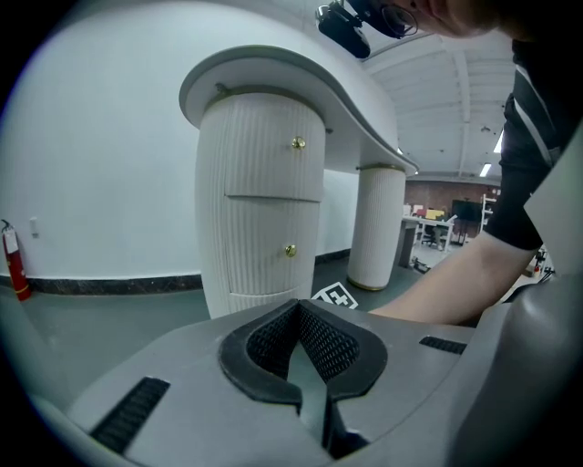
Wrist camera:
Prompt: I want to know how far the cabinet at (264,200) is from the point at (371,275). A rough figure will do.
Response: 78 cm

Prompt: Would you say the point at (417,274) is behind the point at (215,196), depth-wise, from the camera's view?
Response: yes

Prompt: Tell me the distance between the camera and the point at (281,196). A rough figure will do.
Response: 26 cm

